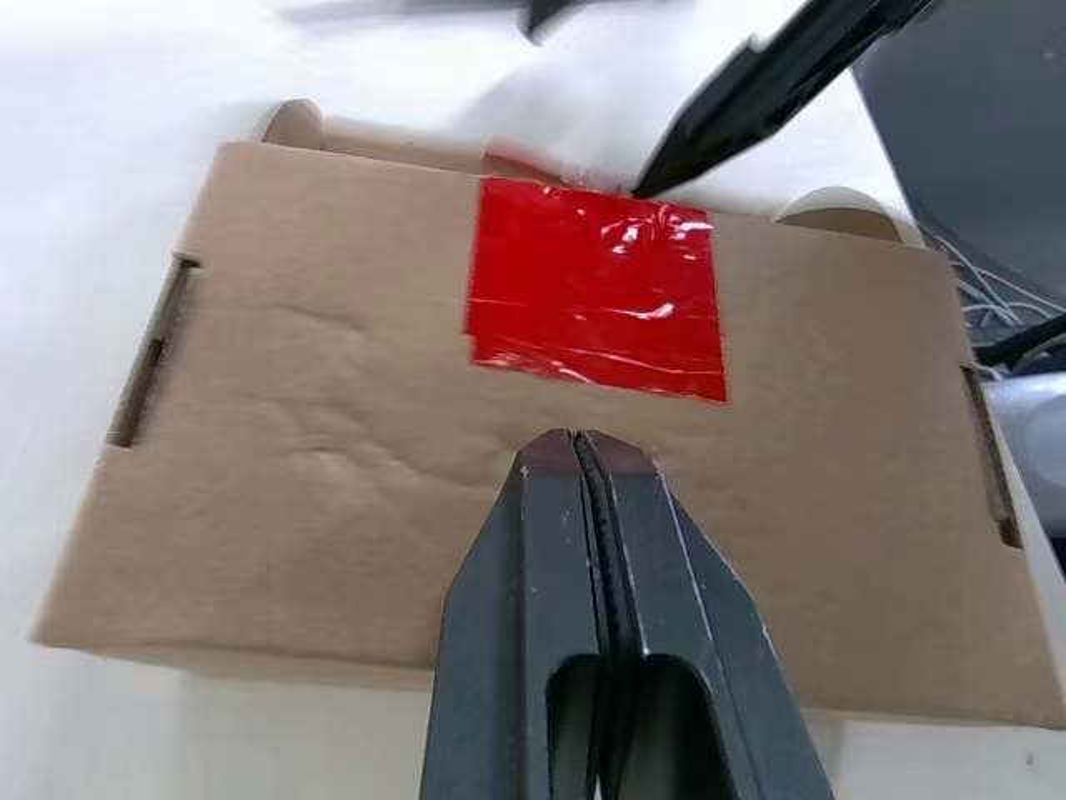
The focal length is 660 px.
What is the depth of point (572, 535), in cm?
6.8
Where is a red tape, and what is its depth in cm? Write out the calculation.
Location: (597, 289)
Edge pixels: (472, 270), (717, 305)
Apparent size = √((717 - 472)² + (305 - 270)²) = 247 px
Actual size ≈ 4.3 cm
Distance from the camera = focal length × actual size / apparent size = 660 × 4.3 / 247 = 11.5 cm
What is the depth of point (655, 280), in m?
0.116
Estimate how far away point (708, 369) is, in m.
0.110
